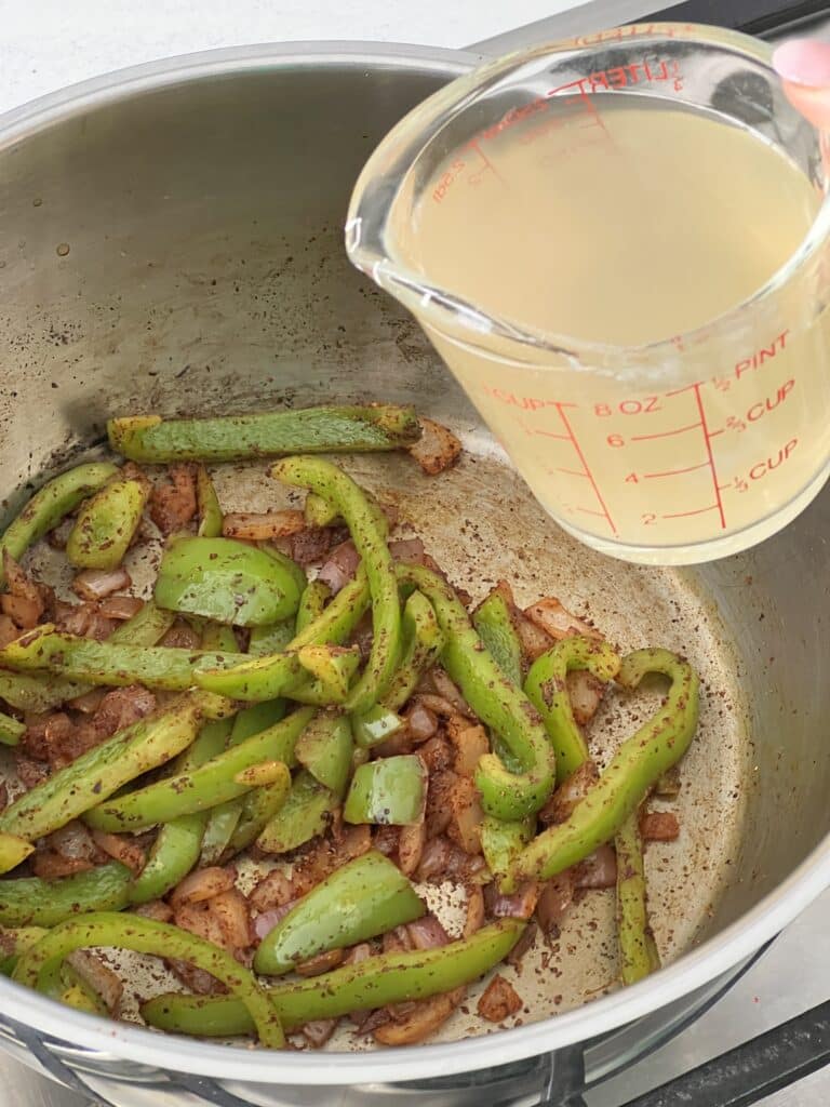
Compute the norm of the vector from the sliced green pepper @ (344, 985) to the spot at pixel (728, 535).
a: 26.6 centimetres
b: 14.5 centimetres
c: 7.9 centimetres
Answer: b
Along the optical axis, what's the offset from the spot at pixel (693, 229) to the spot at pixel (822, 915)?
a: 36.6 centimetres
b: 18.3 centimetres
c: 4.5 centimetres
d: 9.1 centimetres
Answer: d
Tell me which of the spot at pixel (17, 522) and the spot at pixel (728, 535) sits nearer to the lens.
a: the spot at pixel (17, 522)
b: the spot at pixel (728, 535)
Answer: b
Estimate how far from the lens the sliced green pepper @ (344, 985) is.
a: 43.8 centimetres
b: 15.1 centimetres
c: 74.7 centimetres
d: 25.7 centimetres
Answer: a
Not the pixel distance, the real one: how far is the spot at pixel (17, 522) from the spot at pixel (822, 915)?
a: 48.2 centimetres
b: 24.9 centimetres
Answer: b
